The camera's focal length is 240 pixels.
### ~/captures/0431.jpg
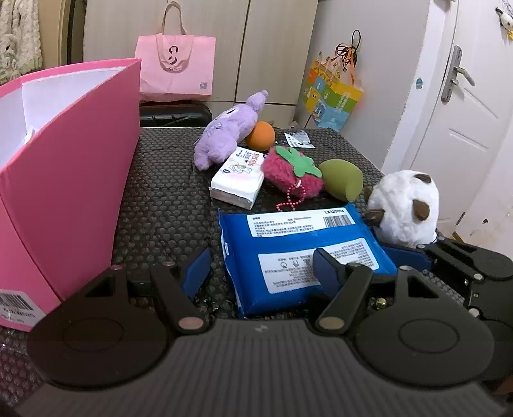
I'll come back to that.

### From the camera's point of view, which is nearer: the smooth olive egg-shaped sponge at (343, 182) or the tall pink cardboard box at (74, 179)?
The tall pink cardboard box.

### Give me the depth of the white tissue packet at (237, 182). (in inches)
8.4 inches.

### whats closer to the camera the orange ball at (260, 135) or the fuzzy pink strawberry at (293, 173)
The fuzzy pink strawberry.

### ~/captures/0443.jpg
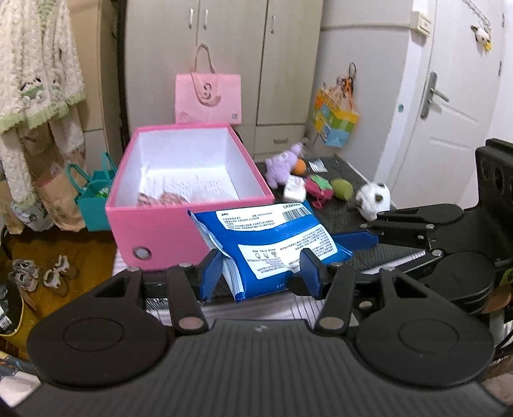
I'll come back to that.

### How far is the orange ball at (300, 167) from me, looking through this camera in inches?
21.8 inches.

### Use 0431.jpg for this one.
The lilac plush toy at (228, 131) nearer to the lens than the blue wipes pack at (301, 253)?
No.

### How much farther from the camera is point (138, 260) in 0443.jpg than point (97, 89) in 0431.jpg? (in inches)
7.0 inches.

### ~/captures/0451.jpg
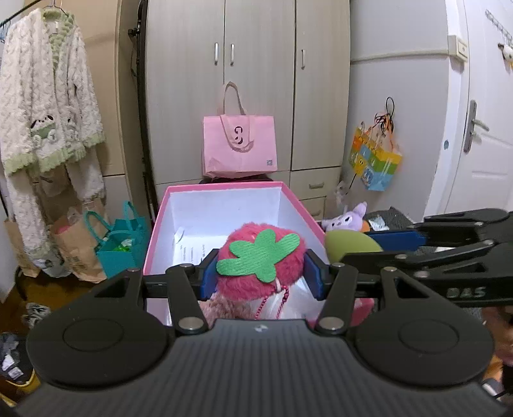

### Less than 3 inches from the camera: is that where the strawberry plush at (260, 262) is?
No.

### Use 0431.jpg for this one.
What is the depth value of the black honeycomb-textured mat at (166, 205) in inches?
8.0 inches.

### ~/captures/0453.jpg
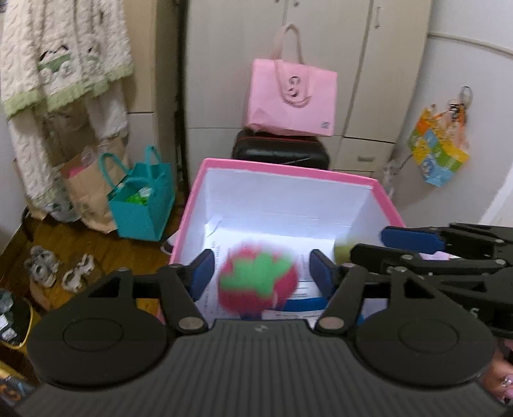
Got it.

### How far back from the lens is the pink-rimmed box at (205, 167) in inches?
9.8 inches.

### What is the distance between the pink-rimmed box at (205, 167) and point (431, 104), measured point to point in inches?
43.3 inches.

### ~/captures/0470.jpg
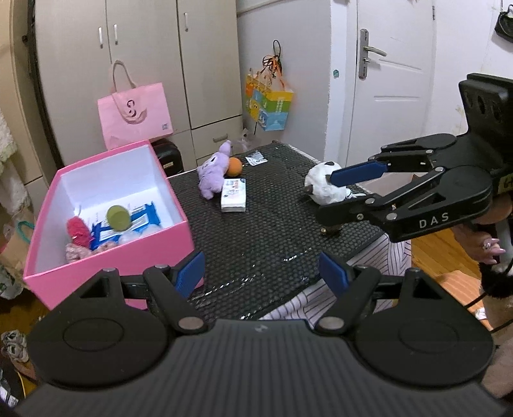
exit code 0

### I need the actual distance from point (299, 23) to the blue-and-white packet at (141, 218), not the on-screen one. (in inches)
36.9 inches.

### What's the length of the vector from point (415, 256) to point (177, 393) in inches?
54.4 inches.

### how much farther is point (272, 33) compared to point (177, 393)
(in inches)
35.8 inches.

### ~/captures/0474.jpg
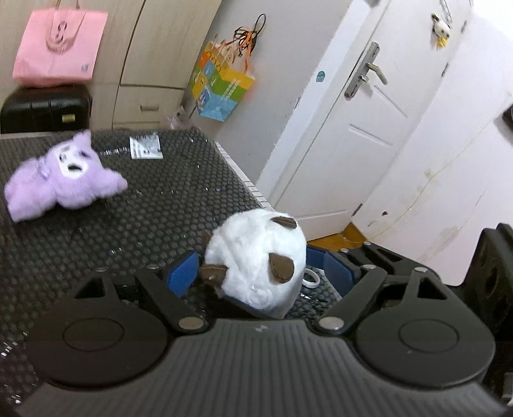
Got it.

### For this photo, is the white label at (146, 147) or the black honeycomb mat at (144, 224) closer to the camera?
The black honeycomb mat.

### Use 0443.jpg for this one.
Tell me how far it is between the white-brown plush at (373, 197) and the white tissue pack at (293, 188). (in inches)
6.3 inches.

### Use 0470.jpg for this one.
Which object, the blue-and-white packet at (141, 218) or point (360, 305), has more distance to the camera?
The blue-and-white packet at (141, 218).

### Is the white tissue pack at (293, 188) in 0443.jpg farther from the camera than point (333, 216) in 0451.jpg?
No.

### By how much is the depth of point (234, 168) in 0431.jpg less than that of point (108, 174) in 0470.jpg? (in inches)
6.8 inches.

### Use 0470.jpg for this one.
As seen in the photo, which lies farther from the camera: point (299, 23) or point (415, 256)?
Point (415, 256).

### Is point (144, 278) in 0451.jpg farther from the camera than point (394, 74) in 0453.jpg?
No.

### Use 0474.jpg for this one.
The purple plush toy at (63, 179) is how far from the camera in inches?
5.6 inches.

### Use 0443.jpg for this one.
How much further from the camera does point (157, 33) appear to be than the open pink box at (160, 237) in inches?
22.6 inches.

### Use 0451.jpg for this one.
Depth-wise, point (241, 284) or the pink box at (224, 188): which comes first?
Point (241, 284).

